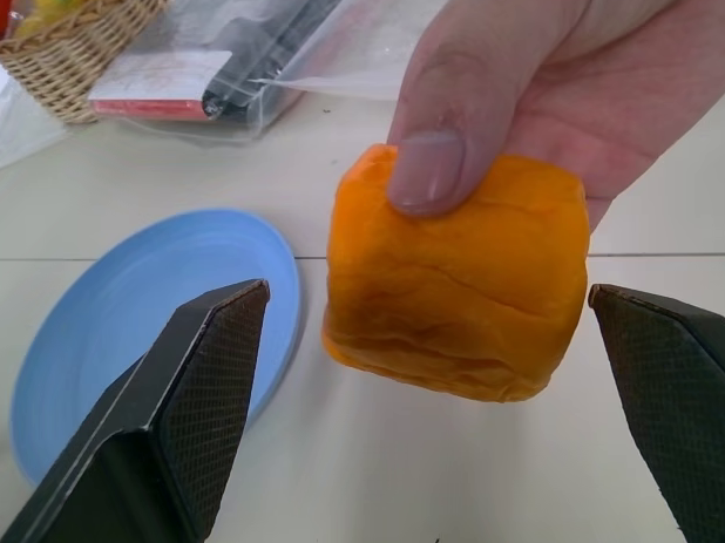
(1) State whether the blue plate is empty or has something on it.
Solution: The blue plate looks empty.
(2) Distance of pixel (261, 212) from the lens? In centimetres, please. Tell me briefly.
Solution: It's roughly 35.6 cm from the lens.
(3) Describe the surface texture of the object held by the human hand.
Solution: It is mostly smooth with some wrinkles and creases.
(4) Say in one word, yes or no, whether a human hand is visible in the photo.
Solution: Yes
(5) Checking: how far is pixel (447, 246) from my camera right now? In centimetres, please. Tell me briefly.
Solution: About 9.1 cm from the camera.
(6) Where along the depth axis is pixel (682, 66), counting from the camera? In centimetres, please. Tell me briefly.
Solution: It's about 10.5 cm away.
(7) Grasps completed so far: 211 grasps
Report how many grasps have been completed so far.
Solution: 211 grasps
